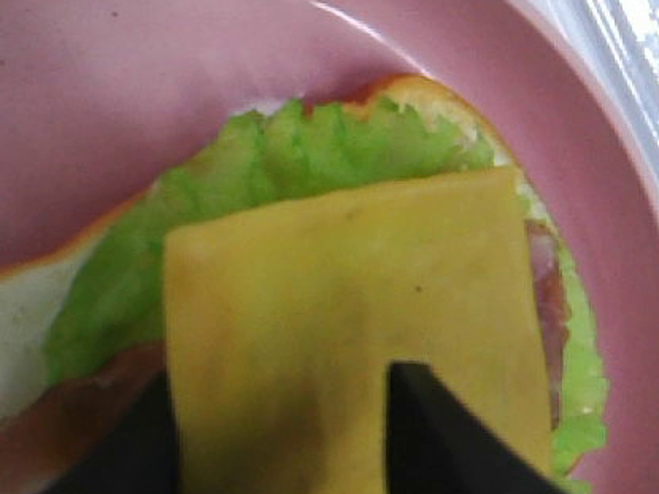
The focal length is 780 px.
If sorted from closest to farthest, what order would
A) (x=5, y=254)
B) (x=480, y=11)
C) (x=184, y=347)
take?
(x=184, y=347), (x=5, y=254), (x=480, y=11)

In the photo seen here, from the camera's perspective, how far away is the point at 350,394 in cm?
12.8

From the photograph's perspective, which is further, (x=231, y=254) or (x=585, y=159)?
(x=585, y=159)

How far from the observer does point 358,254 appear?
129mm

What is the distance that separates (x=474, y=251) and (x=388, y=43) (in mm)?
53

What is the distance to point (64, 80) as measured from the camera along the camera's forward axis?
0.473 feet

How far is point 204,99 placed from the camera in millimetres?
158

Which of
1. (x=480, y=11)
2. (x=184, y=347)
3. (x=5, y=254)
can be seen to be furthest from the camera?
(x=480, y=11)

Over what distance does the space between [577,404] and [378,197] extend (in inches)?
2.90

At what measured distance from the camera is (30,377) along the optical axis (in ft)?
0.412

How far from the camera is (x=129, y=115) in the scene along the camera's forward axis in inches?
5.96

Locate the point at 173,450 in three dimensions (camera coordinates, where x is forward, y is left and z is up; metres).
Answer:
(0.103, 0.020, -0.026)

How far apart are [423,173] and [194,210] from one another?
47mm

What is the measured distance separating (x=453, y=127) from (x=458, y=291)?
1.38 inches

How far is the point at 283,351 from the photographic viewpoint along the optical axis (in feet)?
0.391

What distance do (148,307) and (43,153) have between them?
39mm

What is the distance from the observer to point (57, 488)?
0.274 feet

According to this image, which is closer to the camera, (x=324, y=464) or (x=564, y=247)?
(x=324, y=464)

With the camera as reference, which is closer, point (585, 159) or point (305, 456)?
point (305, 456)

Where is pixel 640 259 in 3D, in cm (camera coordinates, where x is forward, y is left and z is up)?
(18.4, -7.1, -0.3)

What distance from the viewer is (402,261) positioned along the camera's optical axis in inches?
5.32

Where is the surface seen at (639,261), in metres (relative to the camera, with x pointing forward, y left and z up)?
(0.185, -0.071, -0.003)

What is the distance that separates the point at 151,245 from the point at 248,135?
2.5 centimetres
